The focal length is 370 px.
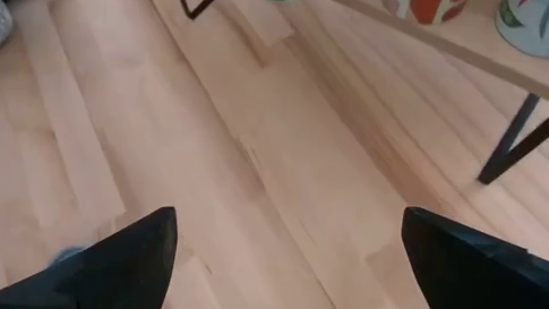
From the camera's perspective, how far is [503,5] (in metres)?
0.256

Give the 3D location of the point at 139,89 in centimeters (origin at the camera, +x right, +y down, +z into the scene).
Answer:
(-16.8, -8.0, 45.2)

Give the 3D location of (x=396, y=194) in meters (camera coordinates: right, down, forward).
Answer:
(0.122, 0.040, 0.371)

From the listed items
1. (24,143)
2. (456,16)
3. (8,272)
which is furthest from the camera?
(24,143)

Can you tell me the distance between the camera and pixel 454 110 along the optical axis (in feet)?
1.322

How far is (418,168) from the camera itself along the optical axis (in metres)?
0.380

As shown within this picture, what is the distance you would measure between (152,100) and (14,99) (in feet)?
0.632

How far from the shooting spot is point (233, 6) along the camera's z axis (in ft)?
1.623

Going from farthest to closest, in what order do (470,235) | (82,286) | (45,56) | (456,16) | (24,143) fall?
(45,56) > (24,143) > (456,16) > (470,235) > (82,286)

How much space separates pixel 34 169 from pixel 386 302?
40.9cm

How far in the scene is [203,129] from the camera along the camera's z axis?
0.420 m

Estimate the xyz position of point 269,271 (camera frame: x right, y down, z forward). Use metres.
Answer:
(-0.005, 0.111, 0.350)

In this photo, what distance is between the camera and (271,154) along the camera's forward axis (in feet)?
1.312

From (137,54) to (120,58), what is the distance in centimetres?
2.3

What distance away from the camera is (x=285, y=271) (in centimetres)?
34.9

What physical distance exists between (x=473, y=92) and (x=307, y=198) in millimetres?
220

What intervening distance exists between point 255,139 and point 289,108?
0.055m

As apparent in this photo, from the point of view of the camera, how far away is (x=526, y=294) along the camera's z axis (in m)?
0.065

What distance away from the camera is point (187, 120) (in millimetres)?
427

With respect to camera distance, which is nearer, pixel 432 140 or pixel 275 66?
pixel 432 140

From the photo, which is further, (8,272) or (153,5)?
(153,5)

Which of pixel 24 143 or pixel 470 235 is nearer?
pixel 470 235

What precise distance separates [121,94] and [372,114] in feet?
0.997
